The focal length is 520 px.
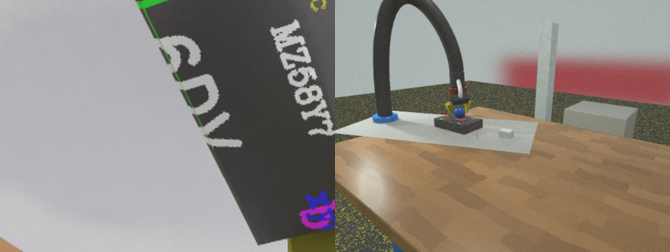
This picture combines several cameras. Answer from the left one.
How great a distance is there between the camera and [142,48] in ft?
0.31

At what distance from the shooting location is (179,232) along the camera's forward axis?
0.12m

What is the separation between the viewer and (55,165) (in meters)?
0.11

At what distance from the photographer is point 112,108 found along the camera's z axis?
0.338 ft

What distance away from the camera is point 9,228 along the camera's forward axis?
12.6cm

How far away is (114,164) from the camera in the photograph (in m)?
0.11
